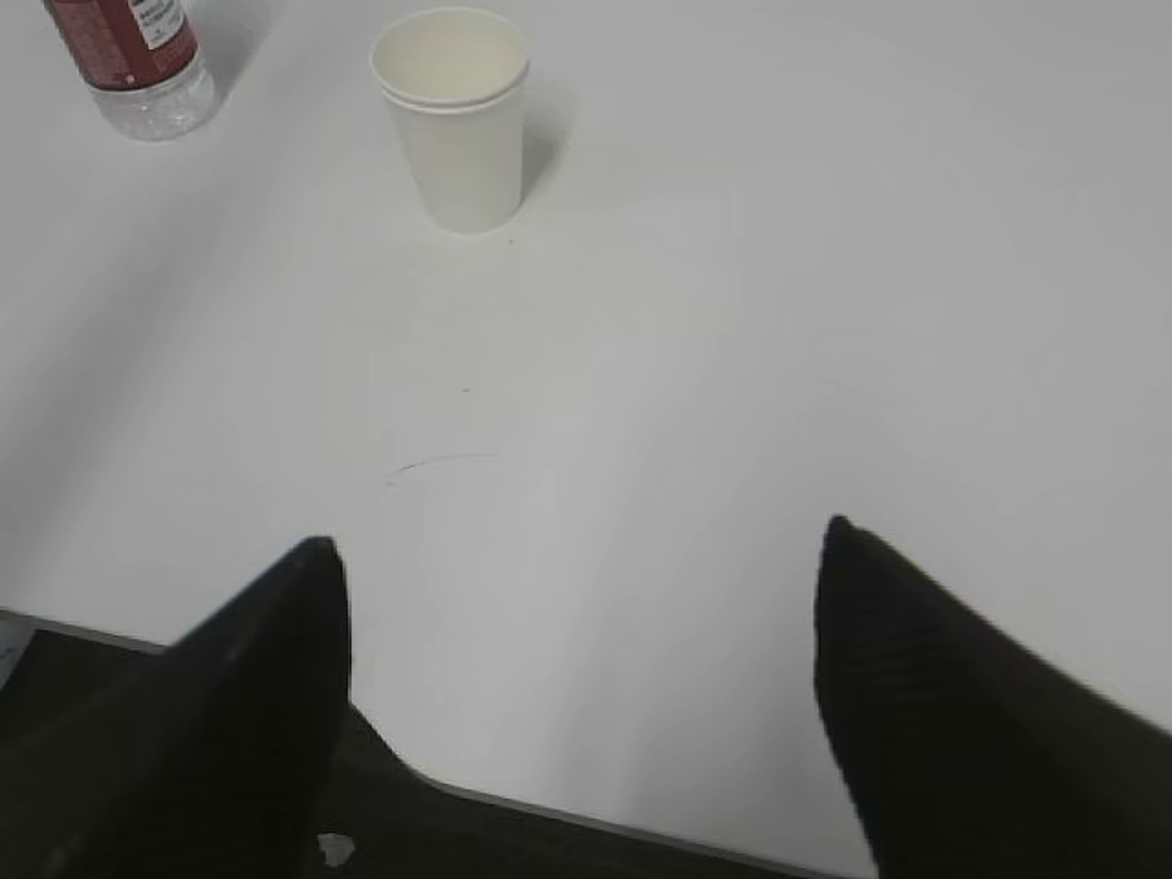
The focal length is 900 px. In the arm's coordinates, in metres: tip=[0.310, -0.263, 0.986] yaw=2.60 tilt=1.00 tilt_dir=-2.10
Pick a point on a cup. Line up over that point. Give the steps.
Cup: at (456, 116)
Where the gripper would land: (579, 847)
Error right in the image ≈ -0.051 m
Error up in the image ≈ 0.280 m
Image right, in the arm's axes = (cos(yaw), sin(yaw)) = (cos(2.60), sin(2.60)) = (-0.857, 0.516)
Image up, in the arm's axes = (-sin(yaw), cos(yaw)) = (-0.516, -0.857)
Move = error right × image right + error up × image up = -0.051 × (-0.857, 0.516) + 0.280 × (-0.516, -0.857) = (-0.101, -0.266) m
Target = tip + move = (0.310, -0.263) + (-0.101, -0.266) = (0.209, -0.529) m
Distance to move = √((-0.101)² + (-0.266)²) = 0.285 m
Already lined up (within 0.02 m)? 0.285 ≥ 0.02, so no
